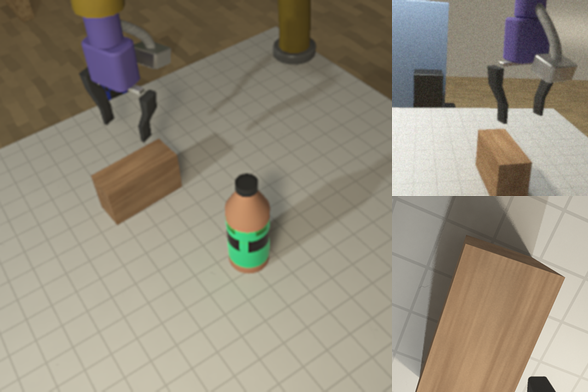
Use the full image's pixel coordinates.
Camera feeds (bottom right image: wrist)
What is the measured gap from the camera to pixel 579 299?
227 millimetres

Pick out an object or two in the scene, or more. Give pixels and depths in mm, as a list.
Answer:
- block [489,320]: 146 mm

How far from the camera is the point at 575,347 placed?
0.781 ft

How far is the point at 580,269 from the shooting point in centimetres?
22.0

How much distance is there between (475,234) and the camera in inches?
8.13

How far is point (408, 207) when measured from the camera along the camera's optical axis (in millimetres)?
197

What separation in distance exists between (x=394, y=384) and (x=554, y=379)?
14.0 centimetres

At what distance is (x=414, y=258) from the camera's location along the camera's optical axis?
207mm

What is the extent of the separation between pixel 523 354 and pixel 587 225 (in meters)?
0.116

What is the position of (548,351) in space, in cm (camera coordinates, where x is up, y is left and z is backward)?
(-4.8, -4.9, -23.7)

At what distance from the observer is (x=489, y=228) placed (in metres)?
0.206

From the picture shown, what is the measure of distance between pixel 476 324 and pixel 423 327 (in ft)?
0.298

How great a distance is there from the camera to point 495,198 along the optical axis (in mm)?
201

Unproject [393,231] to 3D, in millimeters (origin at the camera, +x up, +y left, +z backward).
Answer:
(47, 72, -201)

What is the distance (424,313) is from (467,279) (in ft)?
0.307
